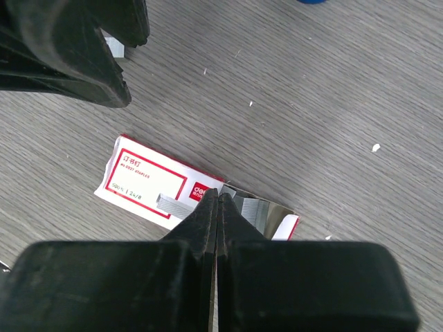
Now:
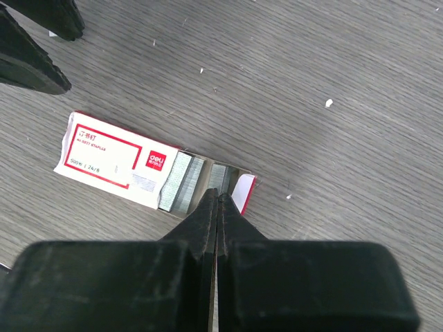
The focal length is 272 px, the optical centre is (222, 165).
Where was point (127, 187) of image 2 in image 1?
[168, 216]
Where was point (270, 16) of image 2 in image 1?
[325, 55]
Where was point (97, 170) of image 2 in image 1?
[138, 197]
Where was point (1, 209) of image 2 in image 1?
[34, 225]
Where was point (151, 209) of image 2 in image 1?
hidden
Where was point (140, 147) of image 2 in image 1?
[184, 178]
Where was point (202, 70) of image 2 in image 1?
[251, 103]
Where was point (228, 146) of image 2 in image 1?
[271, 183]
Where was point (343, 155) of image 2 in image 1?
[386, 201]
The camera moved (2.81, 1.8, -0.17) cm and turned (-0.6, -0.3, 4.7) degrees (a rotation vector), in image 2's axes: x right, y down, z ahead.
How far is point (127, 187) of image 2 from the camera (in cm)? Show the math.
Same point in image 1: (168, 216)
Lens distortion: small
With the camera's turn undone = (168, 216) rotated by (0.6, 0.3, -4.7) degrees = (174, 217)
Shift in x = 174 - 127 = 47 px
Pixels from centre = 174 - 222 = -48 px
Depth = (focal length · move right - pixels from centre · move ahead) / shift = (272 · 2.81 - (-48) · (-0.17)) / 47 = (764.32 - 8.16) / 47 = 756.16 / 47 = 16.1 cm
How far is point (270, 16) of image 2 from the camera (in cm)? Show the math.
Same point in image 1: (325, 55)
Lens distortion: small
With the camera's turn undone = (325, 55) rotated by (0.6, 0.3, -4.7) degrees = (318, 43)
Shift in x = 318 - 270 = 48 px
Pixels from centre = 318 - 222 = 96 px
Depth = (focal length · move right - pixels from centre · move ahead) / shift = (272 · 2.81 - 96 · (-0.17)) / 48 = (764.32 - (-16.32)) / 48 = 780.64 / 48 = 16.3 cm
